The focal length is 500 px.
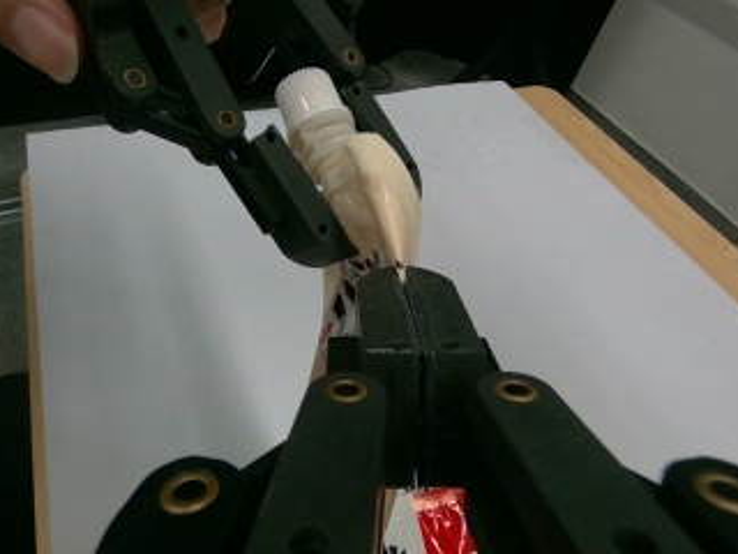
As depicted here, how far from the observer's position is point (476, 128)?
522 mm

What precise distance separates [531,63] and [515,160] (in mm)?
1129

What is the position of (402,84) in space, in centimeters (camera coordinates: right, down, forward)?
(10.8, -62.4, 162.3)

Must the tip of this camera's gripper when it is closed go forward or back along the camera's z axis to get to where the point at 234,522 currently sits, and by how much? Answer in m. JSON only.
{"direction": "back", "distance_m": 0.062}

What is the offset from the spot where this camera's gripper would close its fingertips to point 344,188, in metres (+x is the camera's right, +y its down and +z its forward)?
(-0.012, -0.031, 0.016)

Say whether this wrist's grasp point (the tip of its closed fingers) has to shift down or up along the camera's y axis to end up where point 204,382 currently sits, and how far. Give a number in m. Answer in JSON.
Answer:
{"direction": "down", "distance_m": 0.056}

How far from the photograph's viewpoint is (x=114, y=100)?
12.2 centimetres

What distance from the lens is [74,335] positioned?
0.313 metres

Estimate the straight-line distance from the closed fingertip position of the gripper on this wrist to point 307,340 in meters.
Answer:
0.227

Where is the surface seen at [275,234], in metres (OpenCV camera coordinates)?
(-0.028, -0.013, 0.151)

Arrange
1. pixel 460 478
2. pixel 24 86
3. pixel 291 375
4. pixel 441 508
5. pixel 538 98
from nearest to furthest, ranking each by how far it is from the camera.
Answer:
1. pixel 460 478
2. pixel 441 508
3. pixel 291 375
4. pixel 538 98
5. pixel 24 86

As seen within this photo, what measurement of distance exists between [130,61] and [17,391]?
0.387 meters

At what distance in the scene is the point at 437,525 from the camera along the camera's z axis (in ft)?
0.876

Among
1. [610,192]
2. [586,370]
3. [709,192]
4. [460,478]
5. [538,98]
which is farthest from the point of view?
[709,192]

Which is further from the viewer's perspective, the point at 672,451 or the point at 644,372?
the point at 644,372

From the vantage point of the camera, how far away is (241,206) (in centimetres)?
40.5

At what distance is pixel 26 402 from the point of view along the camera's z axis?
0.388 metres

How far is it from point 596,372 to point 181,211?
0.330 m

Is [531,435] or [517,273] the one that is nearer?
[531,435]

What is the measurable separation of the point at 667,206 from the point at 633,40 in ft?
3.923

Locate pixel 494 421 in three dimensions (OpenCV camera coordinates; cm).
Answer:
(1.6, 1.8, 6.4)

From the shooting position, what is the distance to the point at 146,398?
293 millimetres

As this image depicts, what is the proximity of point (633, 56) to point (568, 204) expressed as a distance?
1281 millimetres

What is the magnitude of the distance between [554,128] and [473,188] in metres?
0.184

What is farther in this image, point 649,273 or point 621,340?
point 649,273

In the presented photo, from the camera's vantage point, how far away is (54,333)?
1.027 ft

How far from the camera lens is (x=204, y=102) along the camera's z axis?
0.413 feet
